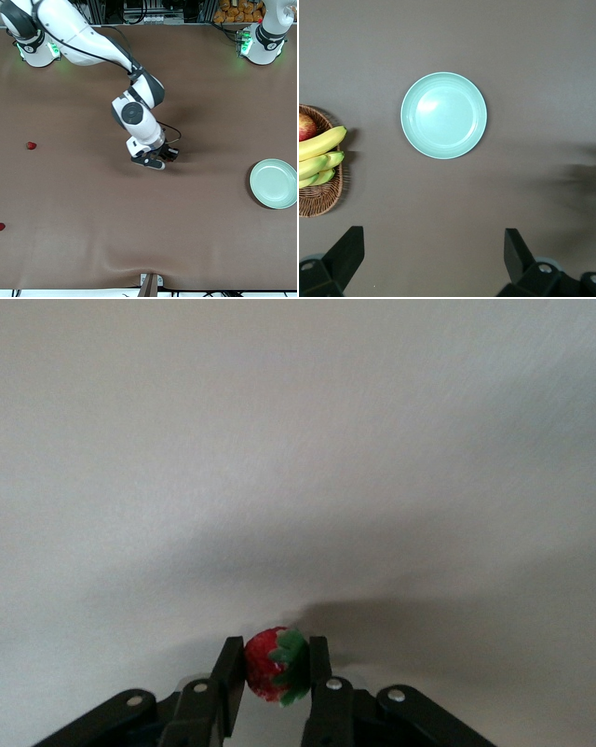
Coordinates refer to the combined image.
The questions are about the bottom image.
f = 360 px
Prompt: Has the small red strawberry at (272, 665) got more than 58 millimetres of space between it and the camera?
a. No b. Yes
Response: b.

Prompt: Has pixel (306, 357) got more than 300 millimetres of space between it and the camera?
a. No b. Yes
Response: a.

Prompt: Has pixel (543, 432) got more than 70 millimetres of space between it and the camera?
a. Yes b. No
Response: a.

